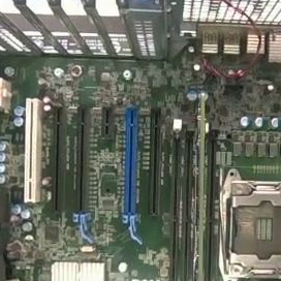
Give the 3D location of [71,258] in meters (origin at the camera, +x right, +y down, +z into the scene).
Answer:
(-0.059, 0.103, 0.352)

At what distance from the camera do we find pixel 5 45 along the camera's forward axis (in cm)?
34.1

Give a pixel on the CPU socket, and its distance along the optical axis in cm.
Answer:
[262,222], 34.0 cm

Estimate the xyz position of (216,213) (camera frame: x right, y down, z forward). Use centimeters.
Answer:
(6.6, 6.3, 34.5)

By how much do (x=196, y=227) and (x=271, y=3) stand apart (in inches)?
7.22

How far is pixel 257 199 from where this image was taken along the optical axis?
337mm

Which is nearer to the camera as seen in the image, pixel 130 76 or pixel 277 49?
pixel 277 49

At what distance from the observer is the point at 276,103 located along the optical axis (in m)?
0.349

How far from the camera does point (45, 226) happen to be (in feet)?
1.168

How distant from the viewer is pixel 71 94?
0.363 m

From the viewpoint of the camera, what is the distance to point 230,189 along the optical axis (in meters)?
0.345

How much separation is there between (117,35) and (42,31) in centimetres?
5.2

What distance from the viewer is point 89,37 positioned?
12.32 inches

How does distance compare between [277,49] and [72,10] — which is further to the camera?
[277,49]

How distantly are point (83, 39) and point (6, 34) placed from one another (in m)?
0.054

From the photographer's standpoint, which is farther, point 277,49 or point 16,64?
point 16,64

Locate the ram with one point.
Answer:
[201, 197]

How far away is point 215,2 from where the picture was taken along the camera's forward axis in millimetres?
284

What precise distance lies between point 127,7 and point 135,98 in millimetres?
115
